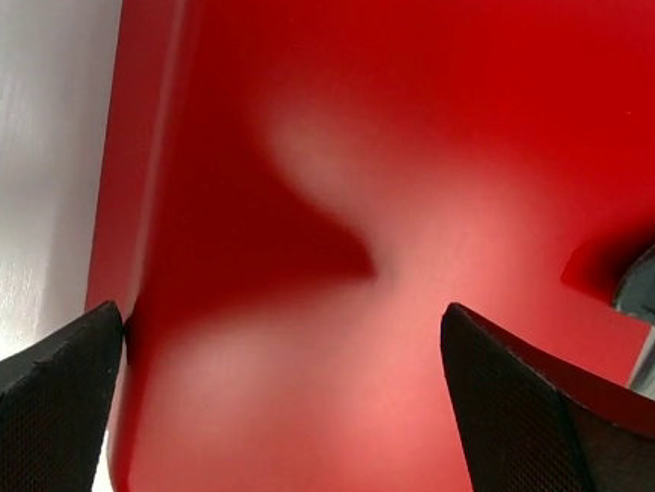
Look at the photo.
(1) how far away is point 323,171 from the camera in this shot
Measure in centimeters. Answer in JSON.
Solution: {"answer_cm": 14.2}
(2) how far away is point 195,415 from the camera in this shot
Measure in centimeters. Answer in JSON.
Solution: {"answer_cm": 14.8}
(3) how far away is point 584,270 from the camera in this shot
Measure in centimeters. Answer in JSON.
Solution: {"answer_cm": 19.2}
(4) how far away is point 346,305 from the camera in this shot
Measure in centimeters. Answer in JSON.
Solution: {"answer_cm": 15.7}
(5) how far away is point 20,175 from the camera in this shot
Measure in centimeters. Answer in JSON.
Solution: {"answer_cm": 16.4}
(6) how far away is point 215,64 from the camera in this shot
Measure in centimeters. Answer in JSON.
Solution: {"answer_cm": 12.3}
